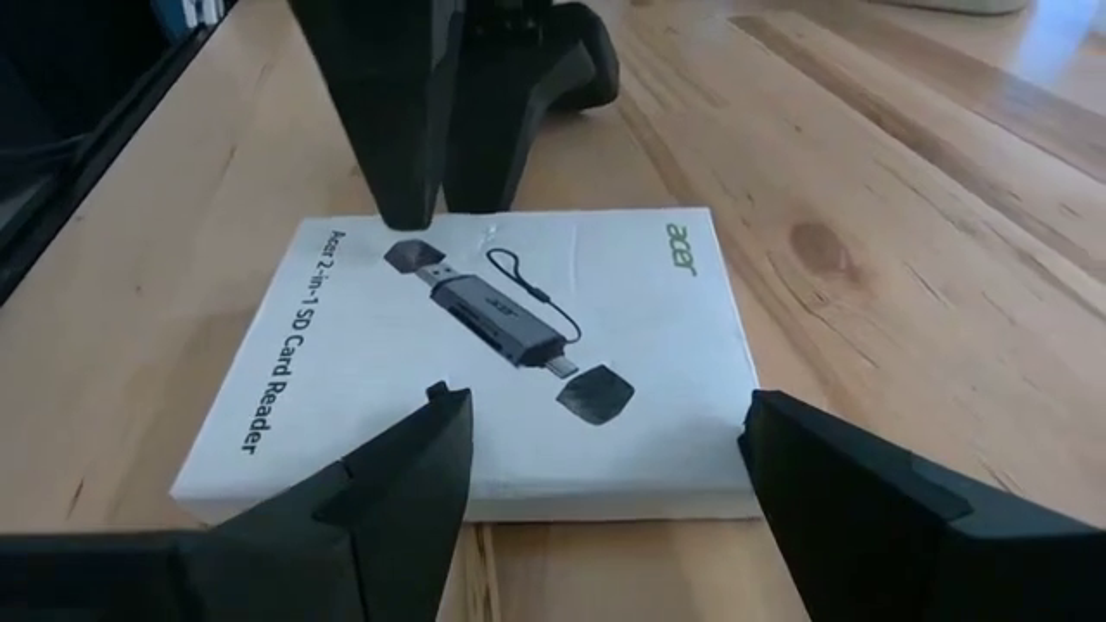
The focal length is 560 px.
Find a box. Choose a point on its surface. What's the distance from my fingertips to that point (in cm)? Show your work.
Where the fingertips would meet: pixel (615, 409), depth ≈ 10.9 cm
Box: pixel (393, 313), depth ≈ 13.0 cm
Ahead = object depth - fingertip depth = 13.0 - 10.9 = 2.1 cm
Right of the fingertips ≈ -5.0 cm
Down from the fingertips ≈ -1.9 cm
Total distance = sqrt(ahead^2 + right^2 + down^2) = sqrt(2.1^2 + (-5.0)^2 + (-1.9)^2) = 5.7 cm
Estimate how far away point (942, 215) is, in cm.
19.9
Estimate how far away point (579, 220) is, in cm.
14.9
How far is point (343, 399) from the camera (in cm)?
11.5
